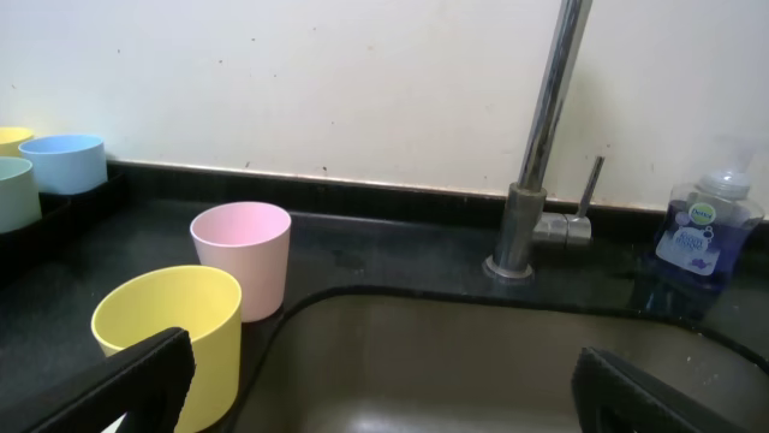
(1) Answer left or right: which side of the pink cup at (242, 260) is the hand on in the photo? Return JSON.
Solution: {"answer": "right"}
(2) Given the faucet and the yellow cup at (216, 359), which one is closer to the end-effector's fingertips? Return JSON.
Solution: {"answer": "yellow cup"}
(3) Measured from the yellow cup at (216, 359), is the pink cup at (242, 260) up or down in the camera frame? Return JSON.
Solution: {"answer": "up"}
